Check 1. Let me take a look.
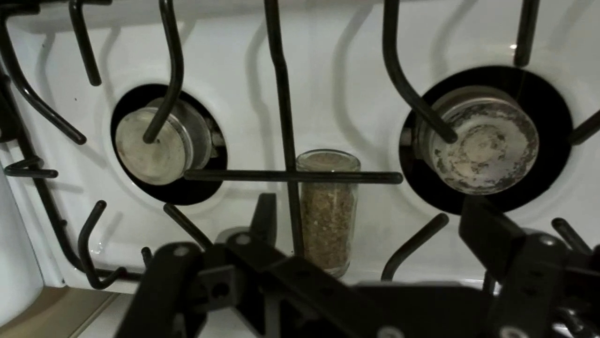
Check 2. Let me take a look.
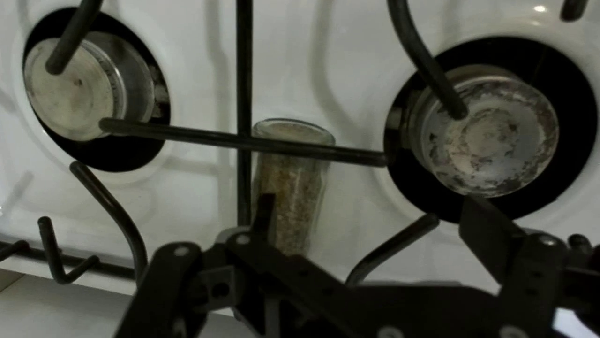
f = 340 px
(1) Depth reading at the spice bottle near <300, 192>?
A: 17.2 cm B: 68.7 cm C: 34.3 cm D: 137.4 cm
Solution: A
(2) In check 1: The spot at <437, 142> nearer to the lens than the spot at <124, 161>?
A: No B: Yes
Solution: B
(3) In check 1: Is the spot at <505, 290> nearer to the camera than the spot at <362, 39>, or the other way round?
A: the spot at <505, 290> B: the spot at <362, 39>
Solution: A
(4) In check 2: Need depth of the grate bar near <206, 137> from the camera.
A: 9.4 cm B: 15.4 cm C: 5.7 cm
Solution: B
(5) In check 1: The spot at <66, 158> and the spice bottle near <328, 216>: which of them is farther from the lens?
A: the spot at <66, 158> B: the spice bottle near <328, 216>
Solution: A
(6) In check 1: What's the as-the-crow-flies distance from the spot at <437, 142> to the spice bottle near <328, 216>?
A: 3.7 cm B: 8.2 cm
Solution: B
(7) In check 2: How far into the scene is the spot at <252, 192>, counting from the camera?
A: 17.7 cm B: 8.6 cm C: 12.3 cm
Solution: A
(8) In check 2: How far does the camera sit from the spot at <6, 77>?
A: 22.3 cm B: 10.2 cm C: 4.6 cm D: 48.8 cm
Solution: A
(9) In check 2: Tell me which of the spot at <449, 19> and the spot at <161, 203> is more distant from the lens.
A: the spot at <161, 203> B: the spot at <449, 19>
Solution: A
